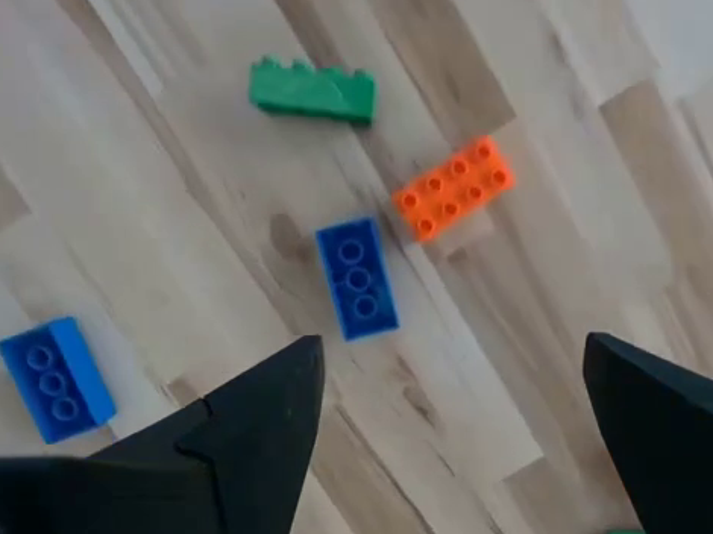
- the move, not forward, that aims the claw at the blue block at (x=50, y=366)? Tell me briefly.
- Go 21.1 centimetres left and 8.9 centimetres down.
- So is the green block at (x=304, y=91) left of the fingers, or right of them? Tell me briefly.
- Left, judging by the image.
- Gripper-to-orange-red block at (x=472, y=178) alignment offset, please. Tell me briefly.
- I'd say 2.3 centimetres right and 0.7 centimetres up.
- image from the wrist: is it up or down to get on the green block at (x=304, y=91)
Tell me briefly.
- Up, toward the green block at (x=304, y=91).
